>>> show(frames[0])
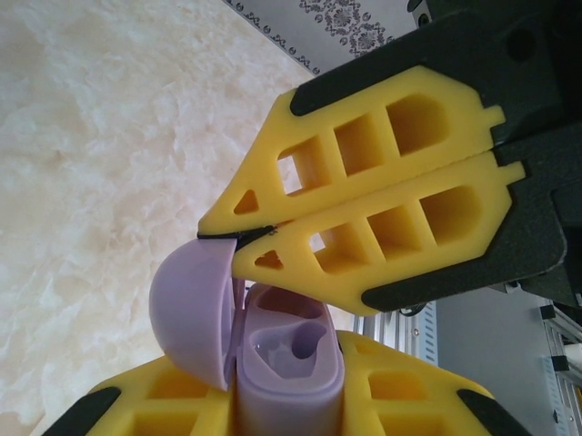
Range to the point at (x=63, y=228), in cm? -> 29.3 cm
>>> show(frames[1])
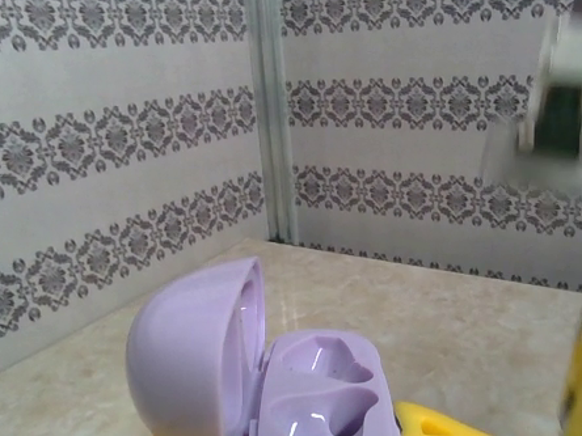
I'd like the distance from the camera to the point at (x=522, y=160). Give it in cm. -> 16.7 cm
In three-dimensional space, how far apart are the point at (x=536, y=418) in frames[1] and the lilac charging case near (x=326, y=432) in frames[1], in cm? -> 38.9 cm
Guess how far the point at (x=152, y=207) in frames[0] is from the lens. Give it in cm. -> 34.7 cm
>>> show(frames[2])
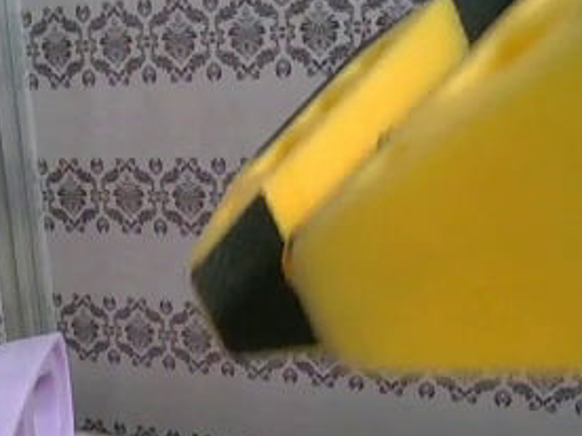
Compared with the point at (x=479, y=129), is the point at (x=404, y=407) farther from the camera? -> Yep
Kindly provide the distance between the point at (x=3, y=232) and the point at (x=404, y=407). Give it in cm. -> 40.5 cm
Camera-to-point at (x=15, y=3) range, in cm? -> 74.3 cm
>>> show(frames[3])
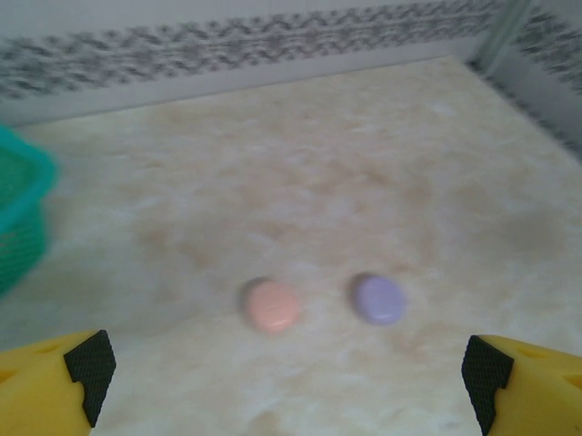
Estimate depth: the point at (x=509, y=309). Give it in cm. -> 37.7 cm
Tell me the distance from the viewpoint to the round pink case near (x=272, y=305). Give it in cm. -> 32.6 cm
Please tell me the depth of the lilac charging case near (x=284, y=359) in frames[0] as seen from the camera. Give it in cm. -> 7.3 cm
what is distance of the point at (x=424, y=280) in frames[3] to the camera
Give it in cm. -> 38.5 cm
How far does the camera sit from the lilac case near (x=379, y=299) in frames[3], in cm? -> 34.7 cm
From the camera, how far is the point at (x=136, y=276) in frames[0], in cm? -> 31.3 cm
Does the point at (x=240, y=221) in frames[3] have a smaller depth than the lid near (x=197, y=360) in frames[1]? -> Nope
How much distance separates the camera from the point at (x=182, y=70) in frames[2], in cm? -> 71.4 cm
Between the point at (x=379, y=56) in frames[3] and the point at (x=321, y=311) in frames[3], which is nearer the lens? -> The point at (x=321, y=311) in frames[3]
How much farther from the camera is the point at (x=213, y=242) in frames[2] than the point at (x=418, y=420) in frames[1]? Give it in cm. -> 3.4 cm
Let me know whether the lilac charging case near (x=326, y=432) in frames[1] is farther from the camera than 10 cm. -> Nope
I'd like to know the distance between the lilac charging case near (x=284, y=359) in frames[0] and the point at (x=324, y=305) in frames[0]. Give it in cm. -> 1.8 cm
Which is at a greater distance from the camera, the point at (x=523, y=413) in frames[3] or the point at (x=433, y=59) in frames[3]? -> The point at (x=433, y=59) in frames[3]
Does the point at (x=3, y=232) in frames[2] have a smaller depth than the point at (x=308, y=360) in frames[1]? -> Nope
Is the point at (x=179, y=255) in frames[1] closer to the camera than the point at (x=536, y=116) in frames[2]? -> Nope
